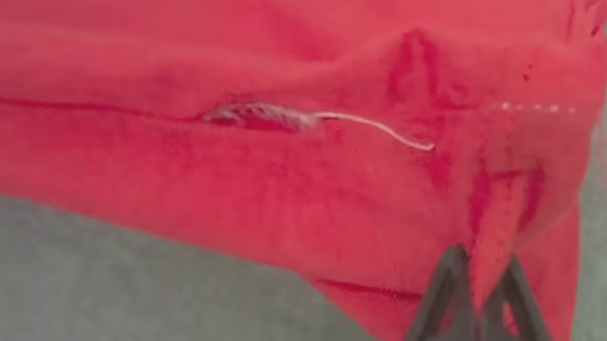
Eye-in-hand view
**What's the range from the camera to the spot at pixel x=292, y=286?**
15.2cm

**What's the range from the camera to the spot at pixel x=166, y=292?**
15.5cm

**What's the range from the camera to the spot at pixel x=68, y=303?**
15.7cm

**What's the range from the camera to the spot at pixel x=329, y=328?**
14.5cm

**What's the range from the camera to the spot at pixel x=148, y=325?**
15.2cm

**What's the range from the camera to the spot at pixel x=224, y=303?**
15.2cm

